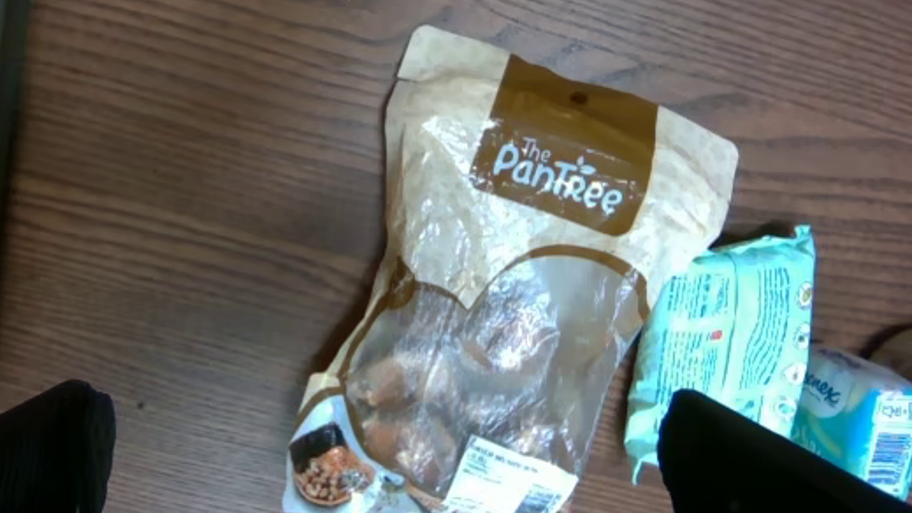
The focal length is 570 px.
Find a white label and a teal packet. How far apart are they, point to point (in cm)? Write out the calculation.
White label: at (508, 487), depth ≈ 24.8 cm
Teal packet: at (726, 329), depth ≈ 25.4 cm
Gap in the image plane ≈ 12.0 cm
Depth gap = 25.4 − 24.8 = 0.6 cm
Distance = √(gap in the image plane² + depth gap²) = √(12.0² + 0.6²) = 12.0 cm
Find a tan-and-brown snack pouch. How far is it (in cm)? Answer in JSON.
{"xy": [559, 185], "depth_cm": 23.2}
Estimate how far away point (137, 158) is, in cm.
25.6
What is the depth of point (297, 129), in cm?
25.8
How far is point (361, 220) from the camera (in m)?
0.265
